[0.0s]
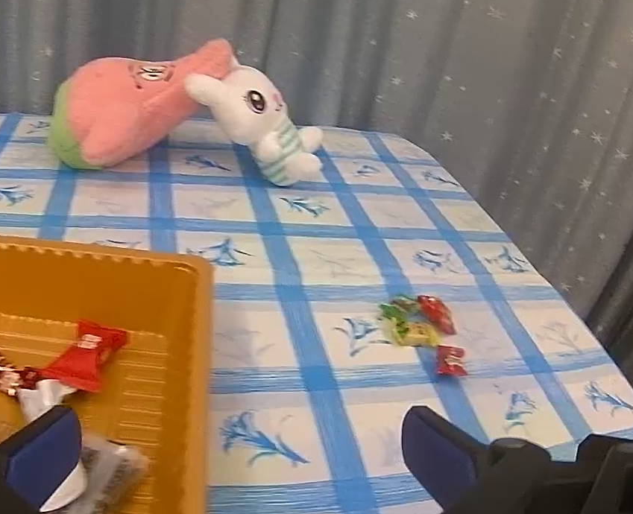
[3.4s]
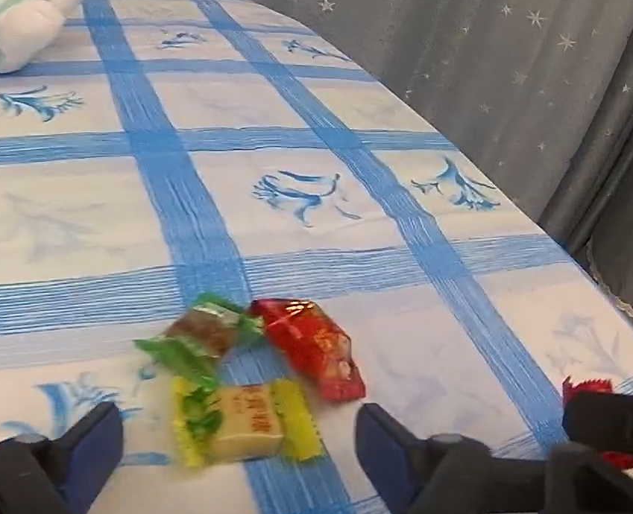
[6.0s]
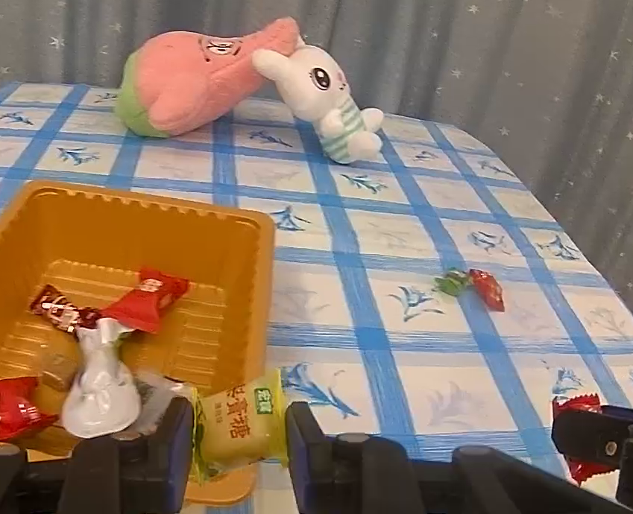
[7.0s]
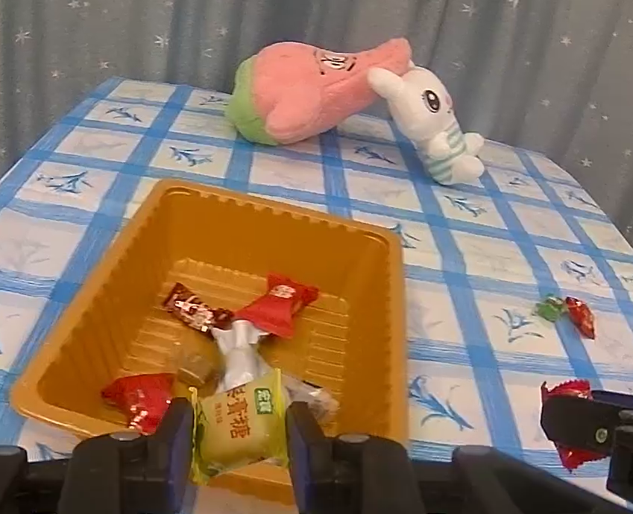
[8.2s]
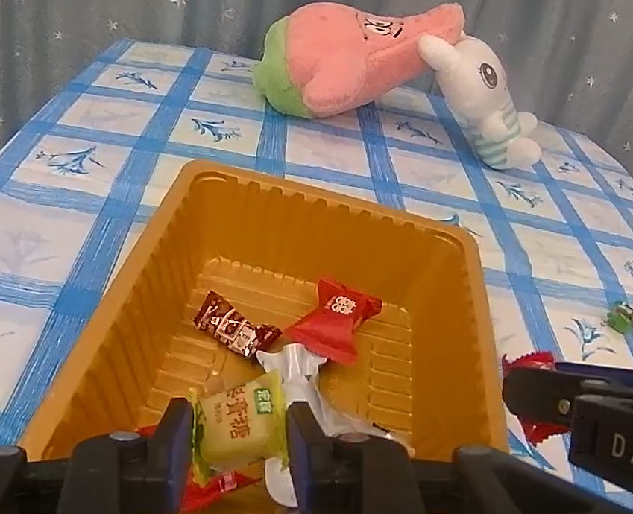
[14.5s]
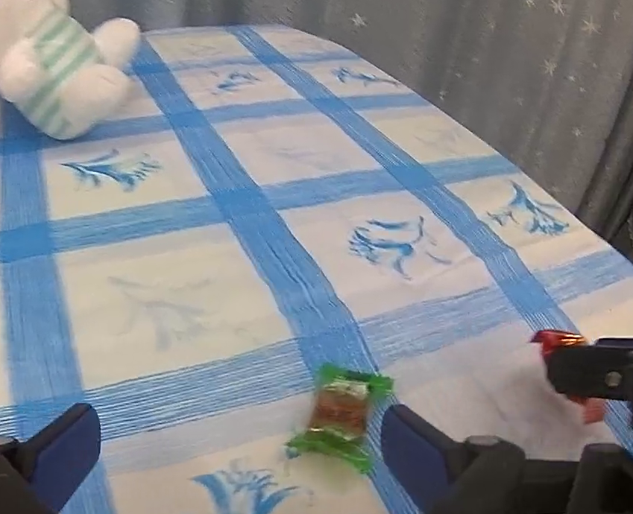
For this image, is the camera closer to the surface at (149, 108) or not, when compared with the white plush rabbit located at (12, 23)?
no
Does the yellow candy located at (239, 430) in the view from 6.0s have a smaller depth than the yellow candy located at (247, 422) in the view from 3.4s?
yes
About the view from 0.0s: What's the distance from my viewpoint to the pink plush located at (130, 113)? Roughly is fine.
about 60cm
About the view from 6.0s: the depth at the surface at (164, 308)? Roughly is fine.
about 43cm
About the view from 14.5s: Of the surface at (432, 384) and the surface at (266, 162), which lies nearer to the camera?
the surface at (432, 384)
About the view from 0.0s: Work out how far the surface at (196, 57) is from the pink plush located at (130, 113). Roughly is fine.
about 11cm
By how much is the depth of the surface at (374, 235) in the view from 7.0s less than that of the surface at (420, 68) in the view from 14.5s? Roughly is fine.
29cm
